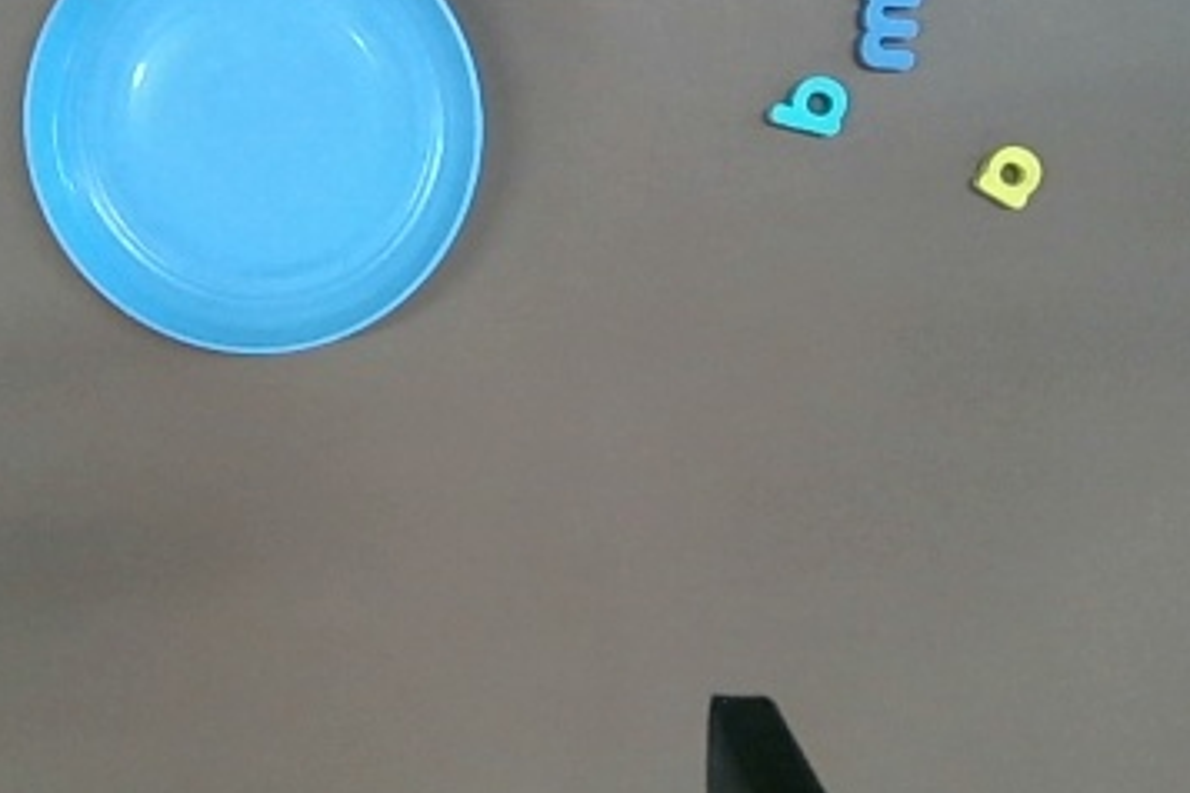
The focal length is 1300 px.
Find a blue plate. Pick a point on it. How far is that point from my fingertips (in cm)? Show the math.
Where the fingertips would meet: pixel (332, 725), depth ≈ 16.4 cm
Blue plate: pixel (255, 121), depth ≈ 57.4 cm
Forward = object depth - fingertip depth = 57.4 - 16.4 = 41.0 cm
Right of the fingertips ≈ -6.0 cm
Down from the fingertips ≈ -11.4 cm
Straight-line distance = sqrt(forward^2 + right^2 + down^2) = sqrt(41.0^2 + (-6.0)^2 + (-11.4)^2) = 43.0 cm
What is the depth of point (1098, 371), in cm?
59.6
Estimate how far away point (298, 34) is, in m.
0.568
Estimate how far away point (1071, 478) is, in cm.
60.4
